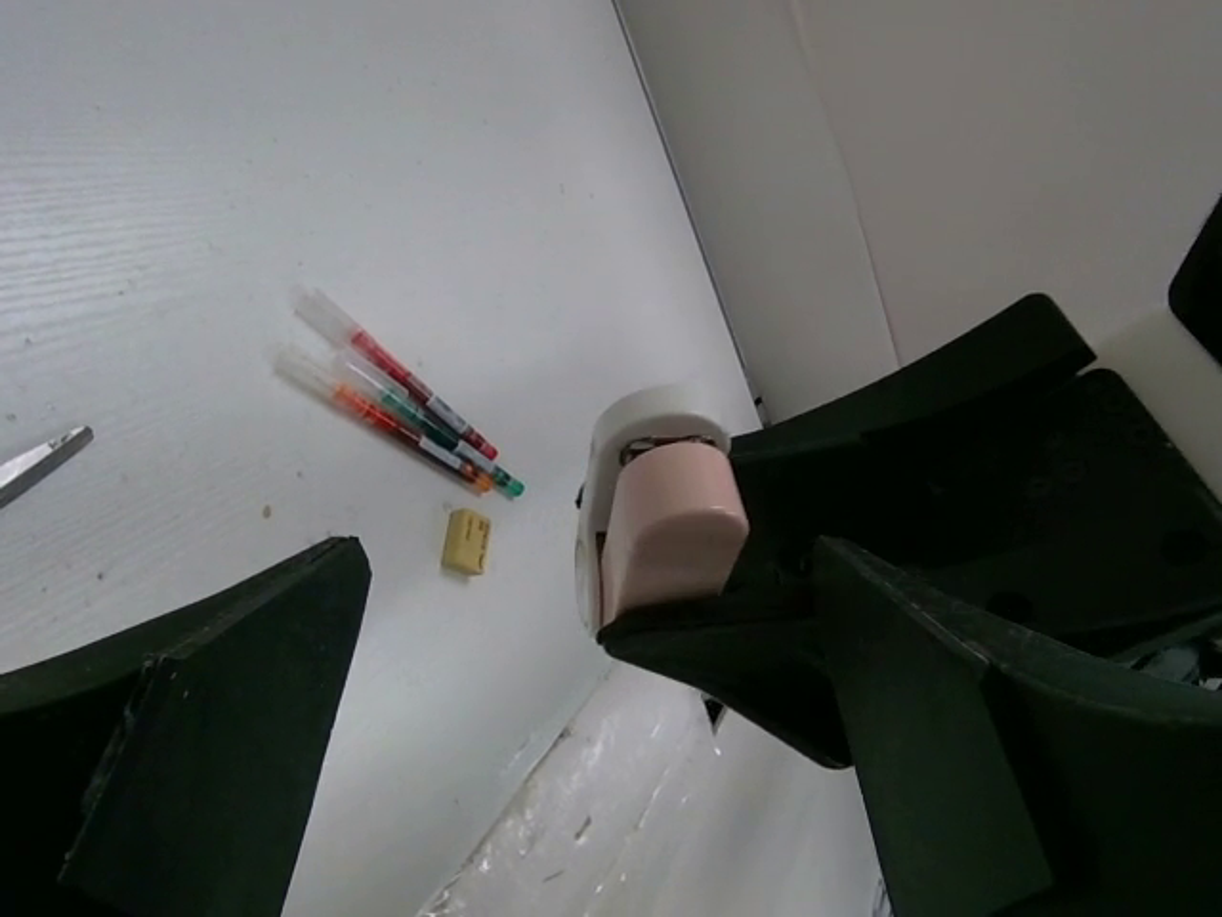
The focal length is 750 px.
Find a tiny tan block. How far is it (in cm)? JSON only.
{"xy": [463, 539], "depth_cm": 41.0}
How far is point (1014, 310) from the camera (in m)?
0.18
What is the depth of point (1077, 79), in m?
0.65
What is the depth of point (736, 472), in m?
0.18
